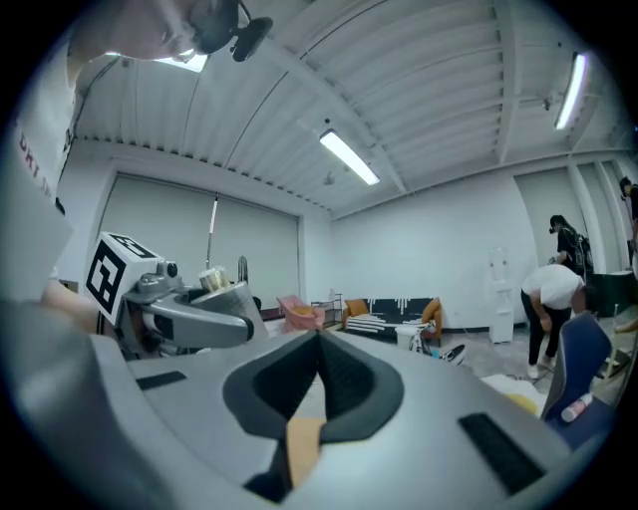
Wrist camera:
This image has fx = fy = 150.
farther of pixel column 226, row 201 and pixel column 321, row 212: pixel column 321, row 212
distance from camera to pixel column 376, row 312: 10 ft
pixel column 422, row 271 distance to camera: 8 ft
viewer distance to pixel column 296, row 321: 7 ft
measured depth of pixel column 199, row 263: 6 ft
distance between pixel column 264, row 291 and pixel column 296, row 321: 3 ft
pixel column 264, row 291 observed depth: 9 ft
